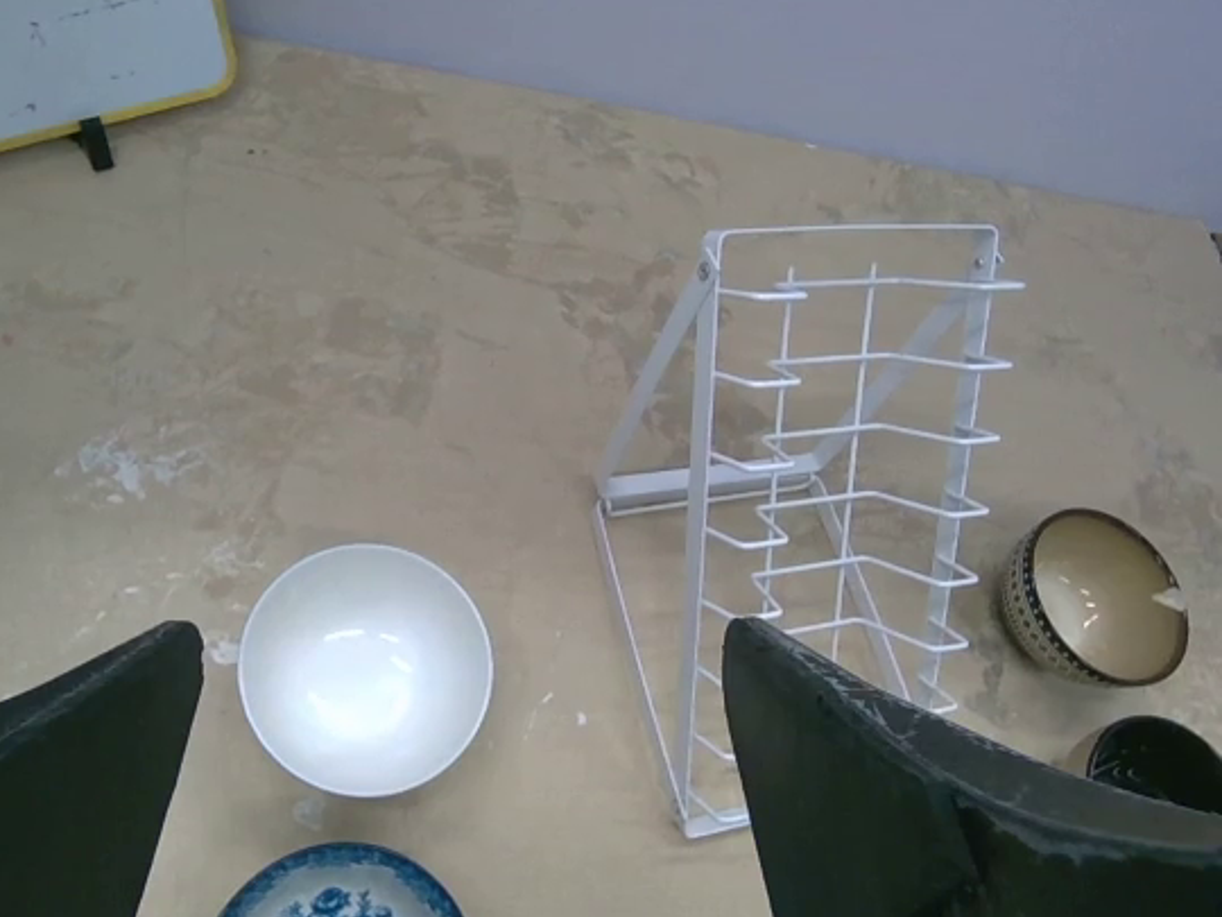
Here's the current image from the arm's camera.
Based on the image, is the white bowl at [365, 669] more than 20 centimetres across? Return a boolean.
false
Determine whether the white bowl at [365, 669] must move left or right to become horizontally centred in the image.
right
